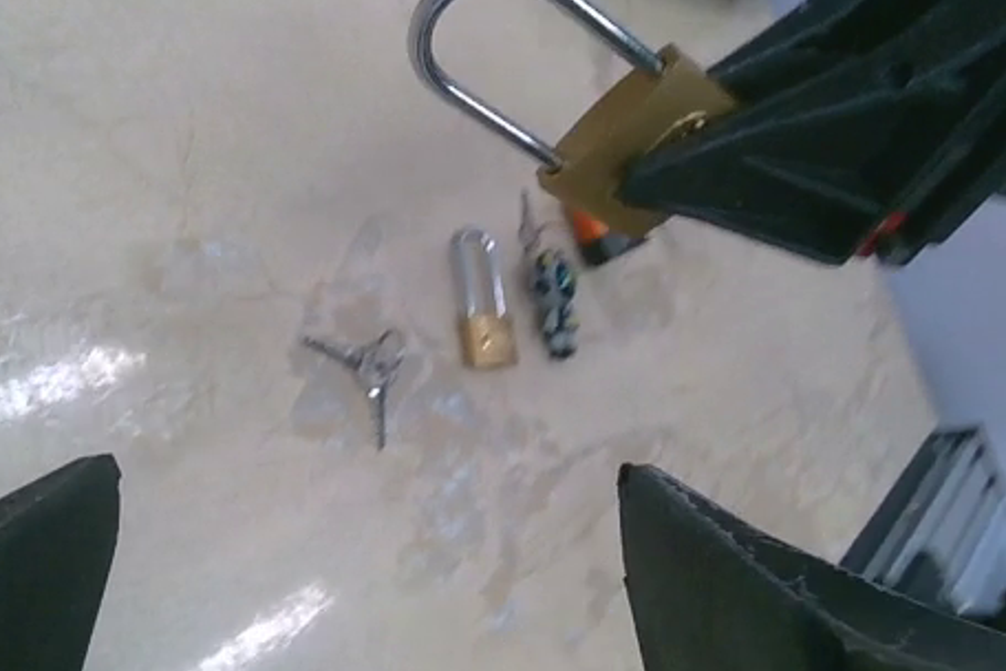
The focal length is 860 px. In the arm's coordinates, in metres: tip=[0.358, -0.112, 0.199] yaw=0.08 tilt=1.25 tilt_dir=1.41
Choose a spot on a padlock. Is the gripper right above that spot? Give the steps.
Padlock: pixel (645, 129)
Spot straight below the gripper: (62, 551)
Error right in the image ≈ 0.108 m
Error up in the image ≈ 0.117 m
Image right, in the arm's axes = (cos(yaw), sin(yaw)) = (cos(0.08), sin(0.08)) = (0.997, 0.080)
Image up, in the arm's axes = (-sin(yaw), cos(yaw)) = (-0.080, 0.997)
Move = error right × image right + error up × image up = 0.108 × (0.997, 0.080) + 0.117 × (-0.080, 0.997) = (0.098, 0.125) m
New position = tip + move = (0.358, -0.112) + (0.098, 0.125) = (0.456, 0.013) m
Length of the move = √(0.098² + 0.125²) = 0.159 m
Lined up (within 0.02 m)? 0.159 ≥ 0.02, so no
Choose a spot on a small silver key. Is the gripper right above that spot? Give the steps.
Small silver key: pixel (365, 367)
Spot straight below the gripper: (62, 551)
Error right in the image ≈ 0.122 m
Error up in the image ≈ 0.087 m
Image right, in the arm's axes = (cos(yaw), sin(yaw)) = (cos(0.08), sin(0.08)) = (0.997, 0.080)
Image up, in the arm's axes = (-sin(yaw), cos(yaw)) = (-0.080, 0.997)
Move = error right × image right + error up × image up = 0.122 × (0.997, 0.080) + 0.087 × (-0.080, 0.997) = (0.115, 0.096) m
New position = tip + move = (0.358, -0.112) + (0.115, 0.096) = (0.473, -0.016) m
Length of the move = √(0.115² + 0.096²) = 0.150 m
Lined up (within 0.02 m)? 0.150 ≥ 0.02, so no
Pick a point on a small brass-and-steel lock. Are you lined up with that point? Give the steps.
Small brass-and-steel lock: pixel (479, 301)
Spot straight below the gripper: (62, 551)
Error right in the image ≈ 0.192 m
Error up in the image ≈ 0.136 m
Image right, in the arm's axes = (cos(yaw), sin(yaw)) = (cos(0.08), sin(0.08)) = (0.997, 0.080)
Image up, in the arm's axes = (-sin(yaw), cos(yaw)) = (-0.080, 0.997)
Move = error right × image right + error up × image up = 0.192 × (0.997, 0.080) + 0.136 × (-0.080, 0.997) = (0.181, 0.151) m
New position = tip + move = (0.358, -0.112) + (0.181, 0.151) = (0.539, 0.039) m
Length of the move = √(0.181² + 0.151²) = 0.236 m
Lined up (within 0.02 m)? 0.236 ≥ 0.02, so no
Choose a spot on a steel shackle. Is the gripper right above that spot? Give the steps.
Steel shackle: pixel (490, 38)
Spot straight below the gripper: (62, 551)
Error right in the image ≈ 0.203 m
Error up in the image ≈ 0.301 m
Image right, in the arm's axes = (cos(yaw), sin(yaw)) = (cos(0.08), sin(0.08)) = (0.997, 0.080)
Image up, in the arm's axes = (-sin(yaw), cos(yaw)) = (-0.080, 0.997)
Move = error right × image right + error up × image up = 0.203 × (0.997, 0.080) + 0.301 × (-0.080, 0.997) = (0.178, 0.316) m
New position = tip + move = (0.358, -0.112) + (0.178, 0.316) = (0.536, 0.204) m
Length of the move = √(0.178² + 0.316²) = 0.363 m
Lined up (within 0.02 m)? 0.363 ≥ 0.02, so no
